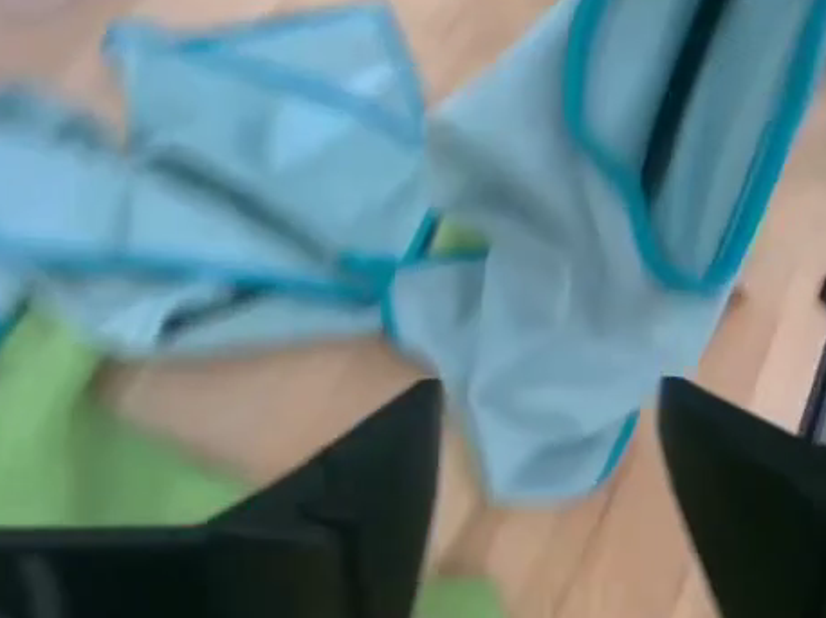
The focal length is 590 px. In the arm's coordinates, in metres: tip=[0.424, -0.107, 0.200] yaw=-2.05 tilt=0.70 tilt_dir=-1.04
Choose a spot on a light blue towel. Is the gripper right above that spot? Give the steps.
Light blue towel: pixel (226, 238)
Spot straight below the gripper: (355, 431)
Error right in the picture ≈ -0.065 m
Error up in the picture ≈ 0.078 m
Picture right, in the arm's axes = (cos(yaw), sin(yaw)) = (cos(-2.05), sin(-2.05)) = (-0.461, -0.887)
Picture up, in the arm's axes = (-sin(yaw), cos(yaw)) = (0.887, -0.461)
Move = error right · picture right + error up · picture up = -0.065 · (-0.461, -0.887) + 0.078 · (0.887, -0.461) = (0.099, 0.022) m
Target = tip + move = (0.424, -0.107) + (0.099, 0.022) = (0.523, -0.085) m
Distance to move = √(0.099² + 0.022²) = 0.101 m
Lined up (within 0.02 m)? 0.101 ≥ 0.02, so no
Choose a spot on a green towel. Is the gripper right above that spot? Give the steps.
Green towel: pixel (33, 460)
Spot straight below the gripper: (355, 431)
Error right in the picture ≈ -0.120 m
Error up in the picture ≈ -0.013 m
Picture right, in the arm's axes = (cos(yaw), sin(yaw)) = (cos(-2.05), sin(-2.05)) = (-0.461, -0.887)
Picture up, in the arm's axes = (-sin(yaw), cos(yaw)) = (0.887, -0.461)
Move = error right · picture right + error up · picture up = -0.120 · (-0.461, -0.887) + (-0.013) · (0.887, -0.461) = (0.044, 0.112) m
Target = tip + move = (0.424, -0.107) + (0.044, 0.112) = (0.468, 0.005) m
Distance to move = √(0.044² + 0.112²) = 0.120 m
Lined up (within 0.02 m)? 0.120 ≥ 0.02, so no
